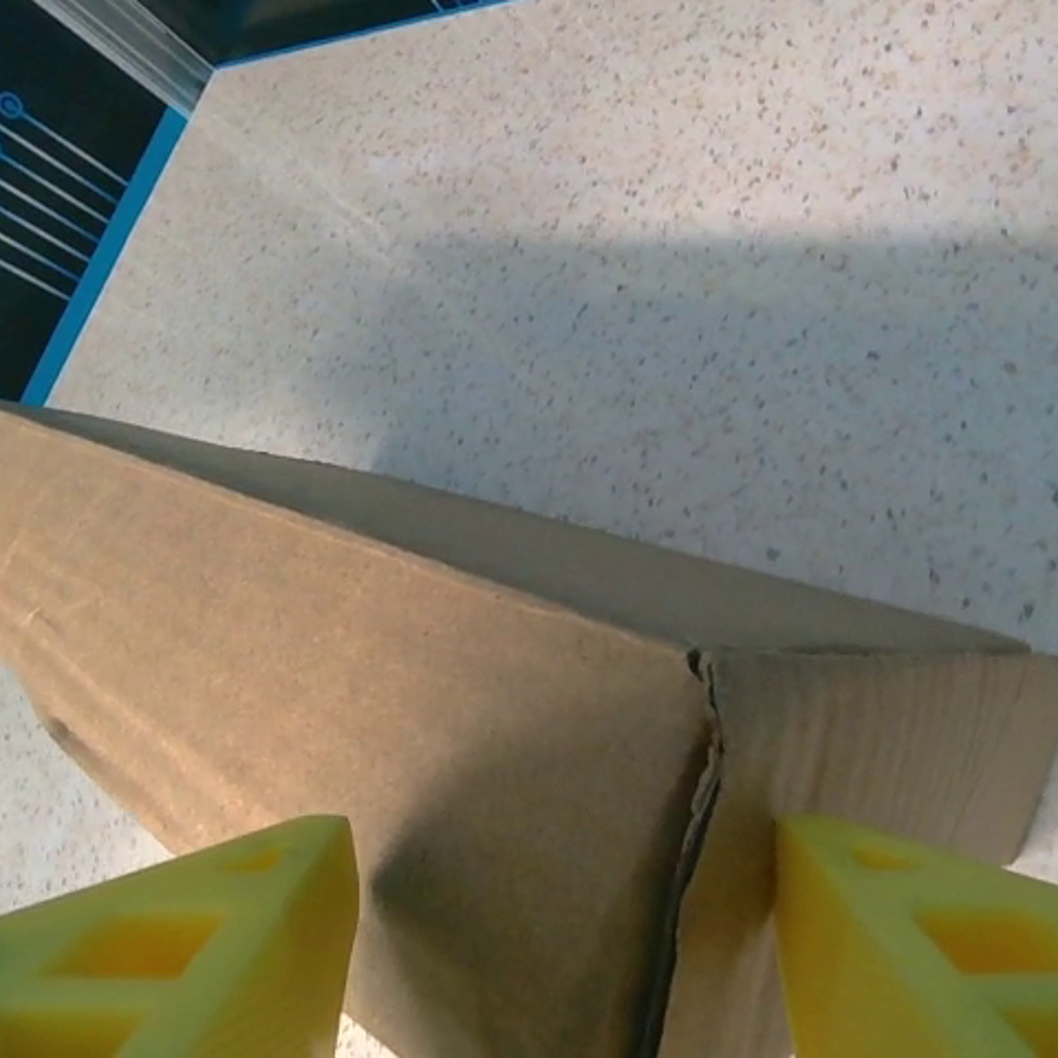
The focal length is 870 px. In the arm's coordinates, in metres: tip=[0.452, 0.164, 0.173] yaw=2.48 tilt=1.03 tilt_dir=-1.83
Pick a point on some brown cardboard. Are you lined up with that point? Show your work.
Brown cardboard: at (558, 721)
Going straight down, the gripper lands at: (558, 858)
Offset right in the picture ≈ 0.003 m
Offset up in the picture ≈ 0.015 m
Picture right, in the arm's axes = (cos(yaw), sin(yaw)) = (cos(2.48), sin(2.48)) = (-0.789, 0.614)
Picture up, in the arm's axes = (-sin(yaw), cos(yaw)) = (-0.614, -0.789)
Move = offset right × picture right + offset up × picture up = 0.003 × (-0.789, 0.614) + 0.015 × (-0.614, -0.789) = (-0.012, -0.010) m
Goal = tip + move = (0.452, 0.164) + (-0.012, -0.010) = (0.440, 0.154) m
Distance to move = √((-0.012)² + (-0.010)²) = 0.016 m
Lined up (within 0.02 m)? 0.016 < 0.02, so yes
